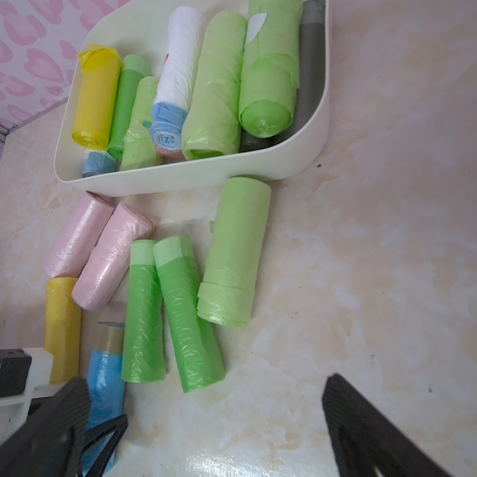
Q1. If I want to set a napkin beside the pink roll at <65, 262> on the side facing the pale green roll at <226, 290>, which side of the pink roll at <65, 262> is that in the image, right or left?
A1. right

Q2. To blur out the pink roll at <65, 262> for privacy, which half of the image should I blur, left or right?
A2. left

Q3. If a laser pointer held at the yellow roll at <99, 58> put its dot on the pale green roll at <226, 290>, in which direction across the image was it shining, right or left?
A3. right

Q4. If a cord tied at the lens exactly reached the yellow roll at <99, 58>, would it be too short for the pale green roll at <226, 290>?
A4. no

Q5. If a ripple spread out evenly in all directions from the camera, which object would it pass first, the yellow roll at <99, 58> or the pale green roll at <226, 290>?
A5. the pale green roll

Q6. If you pan a magnifier downward starting at the photo's top edge, which of the pink roll at <65, 262> or the yellow roll at <99, 58> does it pass over first?
A6. the yellow roll

